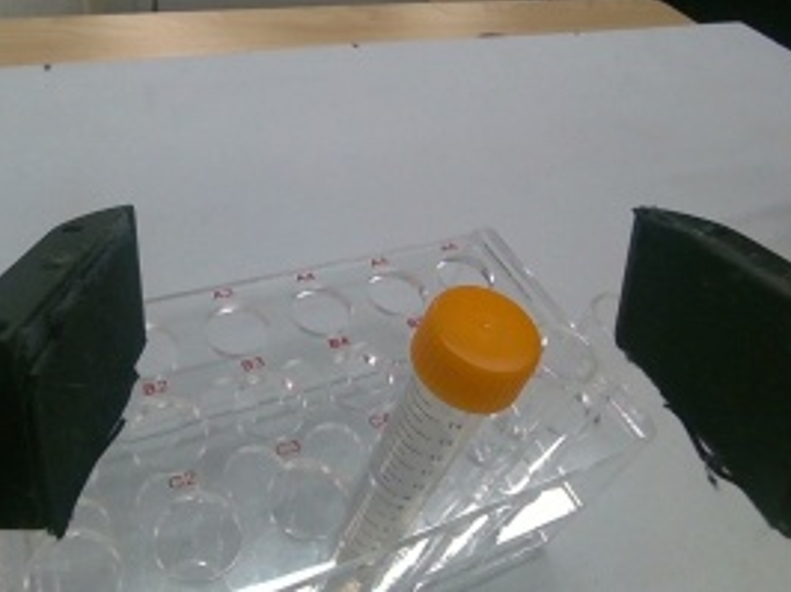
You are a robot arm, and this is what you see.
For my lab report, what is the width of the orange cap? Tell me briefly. 0.8 inches or so.
